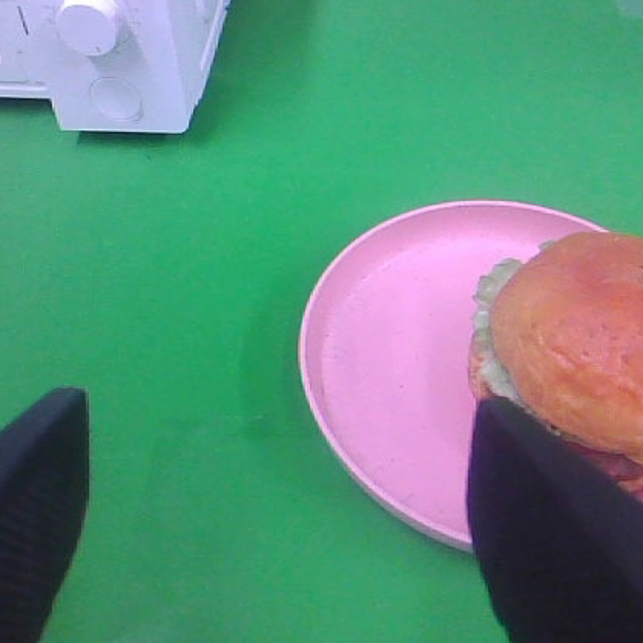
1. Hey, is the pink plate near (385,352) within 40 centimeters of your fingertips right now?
yes
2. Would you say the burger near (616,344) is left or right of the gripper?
right
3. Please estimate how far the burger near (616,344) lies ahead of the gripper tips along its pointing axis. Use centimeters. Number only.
16.7
